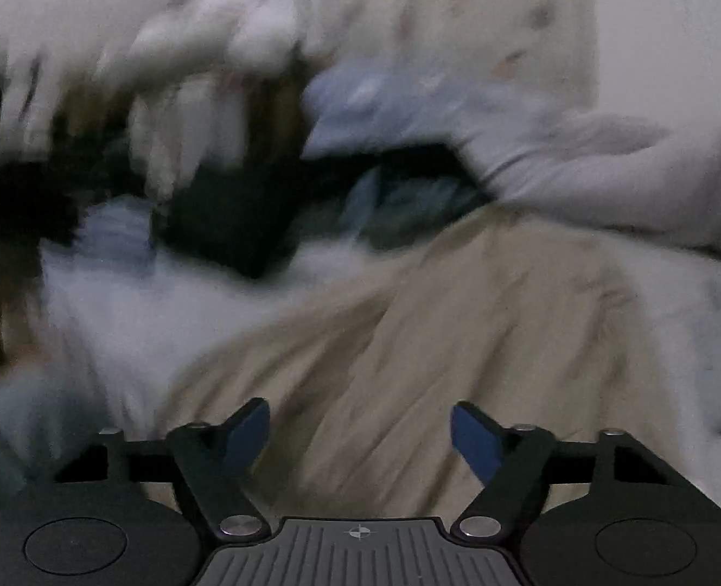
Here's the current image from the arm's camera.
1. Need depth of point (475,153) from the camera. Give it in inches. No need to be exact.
Approx. 34 inches
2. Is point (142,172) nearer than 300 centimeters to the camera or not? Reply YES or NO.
YES
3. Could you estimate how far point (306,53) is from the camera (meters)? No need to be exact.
Approx. 1.58 meters
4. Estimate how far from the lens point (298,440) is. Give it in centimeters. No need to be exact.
Approx. 31 centimeters
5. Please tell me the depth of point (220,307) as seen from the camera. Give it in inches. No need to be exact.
Approx. 19 inches
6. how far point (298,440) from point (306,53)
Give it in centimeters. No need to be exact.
Approx. 175 centimeters
